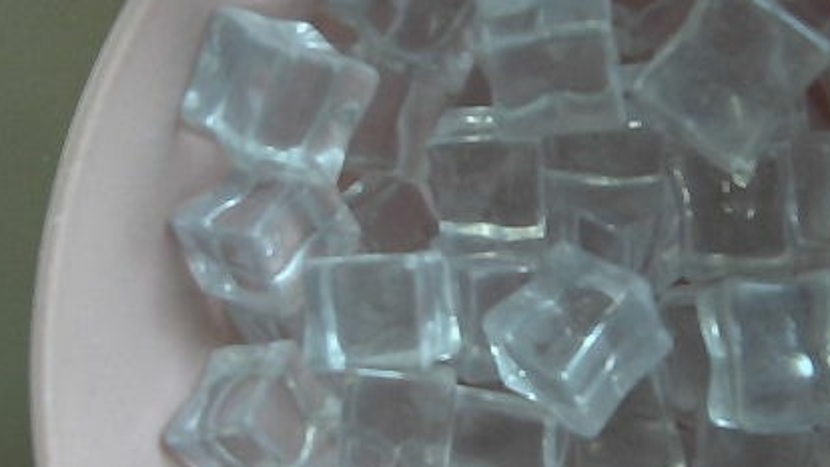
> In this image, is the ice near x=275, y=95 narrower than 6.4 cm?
Yes.
